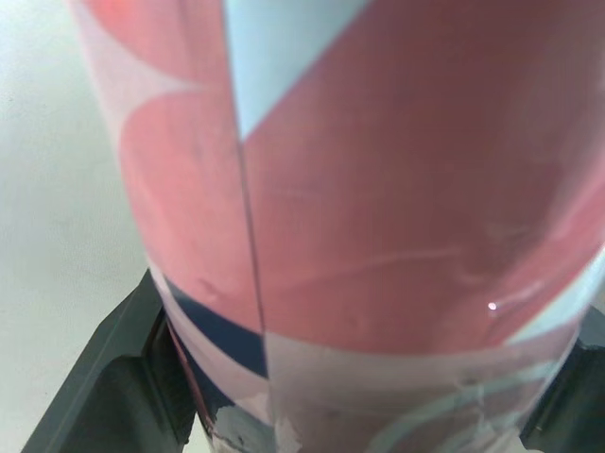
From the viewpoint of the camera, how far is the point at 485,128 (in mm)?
37

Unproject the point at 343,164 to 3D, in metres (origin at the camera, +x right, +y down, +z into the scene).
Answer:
(0.004, -0.006, 0.038)

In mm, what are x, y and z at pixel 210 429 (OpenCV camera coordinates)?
(-15, 33, 59)

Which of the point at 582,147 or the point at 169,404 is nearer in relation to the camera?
the point at 582,147

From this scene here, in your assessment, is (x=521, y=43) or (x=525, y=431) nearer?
(x=521, y=43)

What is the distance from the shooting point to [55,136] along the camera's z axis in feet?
0.413

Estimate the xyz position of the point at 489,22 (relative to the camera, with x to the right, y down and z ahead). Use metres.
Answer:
(0.018, -0.019, 0.035)

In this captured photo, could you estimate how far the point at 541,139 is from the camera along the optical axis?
38mm

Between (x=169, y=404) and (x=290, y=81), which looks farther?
(x=169, y=404)

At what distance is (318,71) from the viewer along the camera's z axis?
0.114ft

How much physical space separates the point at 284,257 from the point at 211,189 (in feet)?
0.037

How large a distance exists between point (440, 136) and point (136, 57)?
0.112 ft

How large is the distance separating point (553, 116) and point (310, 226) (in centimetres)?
2.7

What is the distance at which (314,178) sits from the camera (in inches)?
1.53

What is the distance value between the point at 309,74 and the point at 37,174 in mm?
128

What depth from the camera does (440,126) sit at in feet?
0.119

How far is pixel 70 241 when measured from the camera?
0.398 ft

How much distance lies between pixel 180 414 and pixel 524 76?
0.241 ft

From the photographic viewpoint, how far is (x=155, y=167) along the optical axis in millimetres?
45

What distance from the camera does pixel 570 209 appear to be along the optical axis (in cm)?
4.1
